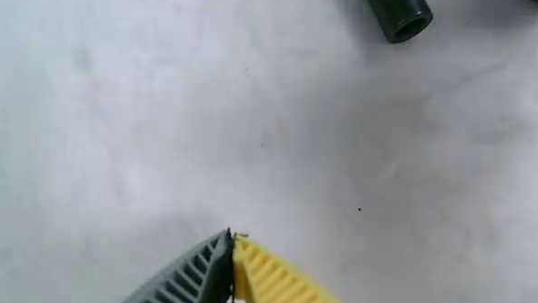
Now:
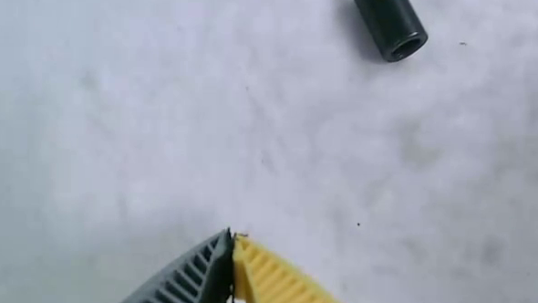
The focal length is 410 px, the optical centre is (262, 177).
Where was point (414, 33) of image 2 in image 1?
[418, 12]
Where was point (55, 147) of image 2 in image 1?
[52, 135]
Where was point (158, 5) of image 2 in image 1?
out of view
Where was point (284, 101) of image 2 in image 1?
[284, 85]
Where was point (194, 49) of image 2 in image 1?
[192, 32]
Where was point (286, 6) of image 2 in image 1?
out of view
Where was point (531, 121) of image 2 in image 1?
[536, 103]
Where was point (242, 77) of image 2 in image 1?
[241, 60]
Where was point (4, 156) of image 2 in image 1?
[1, 145]
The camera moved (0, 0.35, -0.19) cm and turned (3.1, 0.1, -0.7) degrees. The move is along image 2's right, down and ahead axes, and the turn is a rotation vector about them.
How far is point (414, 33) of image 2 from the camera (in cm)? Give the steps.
Match in image 1: (418, 12)
Lens distortion: small
With the camera's turn undone = (418, 12) rotated by (-3.1, -0.1, 0.7) degrees = (416, 39)
Disparity in y = 39 - 33 = 6 px, too small to triangulate
Depth ~ 15.7 cm
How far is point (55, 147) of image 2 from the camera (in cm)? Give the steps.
Match in image 1: (52, 135)
Lens distortion: small
With the camera's turn undone = (52, 135) rotated by (-3.1, -0.1, 0.7) degrees = (52, 155)
Disparity in y = 155 - 147 = 8 px, too small to triangulate
Depth ~ 16.3 cm
